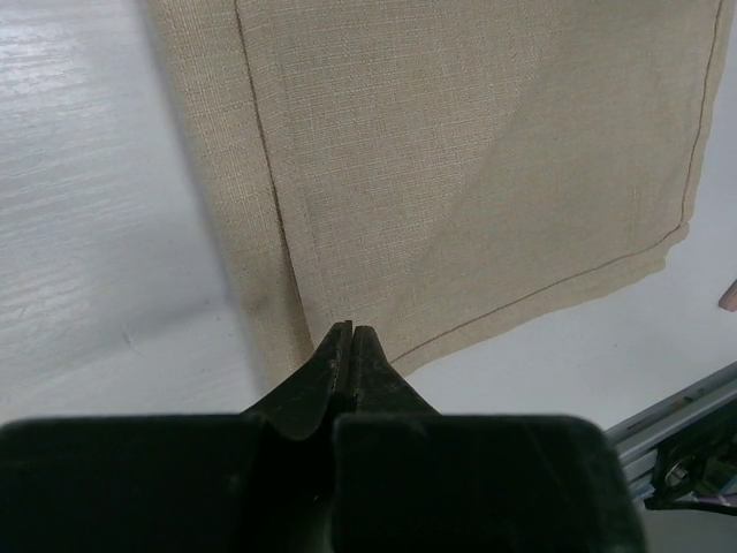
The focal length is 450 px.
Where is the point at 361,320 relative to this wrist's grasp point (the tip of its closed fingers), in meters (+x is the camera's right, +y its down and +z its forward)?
(0.001, 0.000, 0.049)

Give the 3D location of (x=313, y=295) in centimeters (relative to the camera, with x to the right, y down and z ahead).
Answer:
(-2.4, 0.5, 18.5)

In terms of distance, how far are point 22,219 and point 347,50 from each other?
0.386ft

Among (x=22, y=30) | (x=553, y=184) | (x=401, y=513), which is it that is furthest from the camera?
(x=553, y=184)

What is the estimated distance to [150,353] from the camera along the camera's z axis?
0.557 feet

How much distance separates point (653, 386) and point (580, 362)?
0.095m

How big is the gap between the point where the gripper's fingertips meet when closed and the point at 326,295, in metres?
0.042

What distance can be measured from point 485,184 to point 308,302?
0.306 feet

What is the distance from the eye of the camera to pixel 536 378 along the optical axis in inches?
10.67

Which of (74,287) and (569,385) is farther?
(569,385)

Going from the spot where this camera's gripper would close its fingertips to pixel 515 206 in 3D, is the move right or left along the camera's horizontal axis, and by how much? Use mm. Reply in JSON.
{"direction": "right", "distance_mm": 73}

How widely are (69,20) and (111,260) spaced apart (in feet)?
0.235

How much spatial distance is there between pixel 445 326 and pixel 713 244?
0.678 ft

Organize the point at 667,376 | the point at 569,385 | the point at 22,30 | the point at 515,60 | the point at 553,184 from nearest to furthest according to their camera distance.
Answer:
the point at 22,30 → the point at 515,60 → the point at 553,184 → the point at 569,385 → the point at 667,376

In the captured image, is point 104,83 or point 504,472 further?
point 104,83

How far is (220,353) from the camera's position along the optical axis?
0.181m

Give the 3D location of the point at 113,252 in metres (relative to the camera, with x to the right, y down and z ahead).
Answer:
(-0.088, -0.010, 0.152)

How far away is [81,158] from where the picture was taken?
0.452ft

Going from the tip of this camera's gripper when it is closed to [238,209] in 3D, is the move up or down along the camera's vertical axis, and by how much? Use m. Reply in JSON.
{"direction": "up", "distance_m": 0.043}

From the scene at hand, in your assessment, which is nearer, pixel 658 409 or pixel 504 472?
pixel 504 472

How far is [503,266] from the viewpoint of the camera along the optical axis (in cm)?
22.3

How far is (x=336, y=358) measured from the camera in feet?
0.354

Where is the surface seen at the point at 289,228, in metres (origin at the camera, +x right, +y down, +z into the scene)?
(-0.031, -0.021, 0.171)

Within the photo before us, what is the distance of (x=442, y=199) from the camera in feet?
0.632

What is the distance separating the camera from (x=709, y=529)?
1.425 feet

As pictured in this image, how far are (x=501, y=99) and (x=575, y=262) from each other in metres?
0.103

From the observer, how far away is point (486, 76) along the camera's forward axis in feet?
0.589
